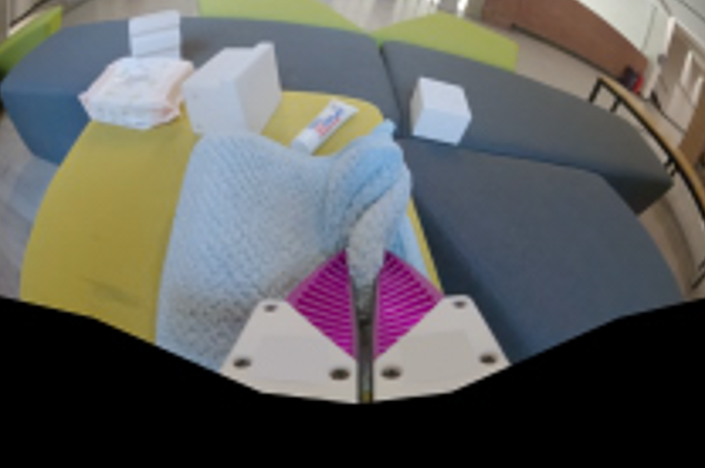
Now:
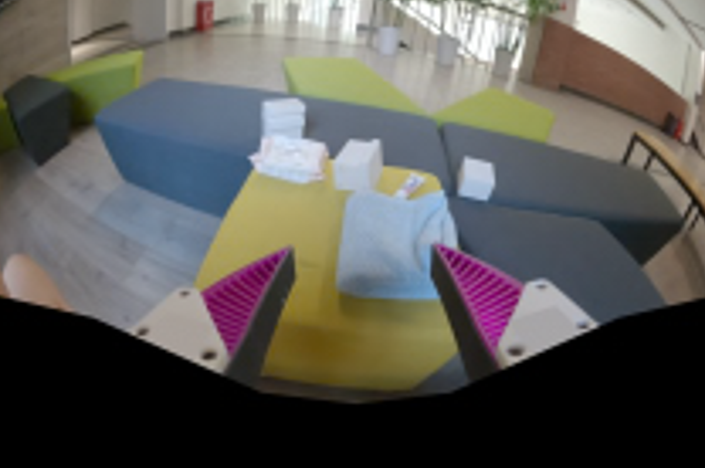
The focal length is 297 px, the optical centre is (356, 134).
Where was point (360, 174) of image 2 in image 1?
[226, 101]
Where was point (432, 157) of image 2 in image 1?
[368, 81]
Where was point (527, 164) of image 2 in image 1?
[501, 94]
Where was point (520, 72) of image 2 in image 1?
[468, 8]
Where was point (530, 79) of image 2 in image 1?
[479, 16]
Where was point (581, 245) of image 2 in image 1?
[592, 212]
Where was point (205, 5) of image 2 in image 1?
out of view
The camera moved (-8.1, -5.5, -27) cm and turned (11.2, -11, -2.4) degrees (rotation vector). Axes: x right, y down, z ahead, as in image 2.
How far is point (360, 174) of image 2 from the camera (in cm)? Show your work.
Same point in image 1: (226, 101)
Lens distortion: too large to triangulate
Depth ~ 56.3 cm
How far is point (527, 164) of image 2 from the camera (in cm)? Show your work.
Same point in image 1: (501, 94)
Lens distortion: too large to triangulate
Depth ~ 86.9 cm
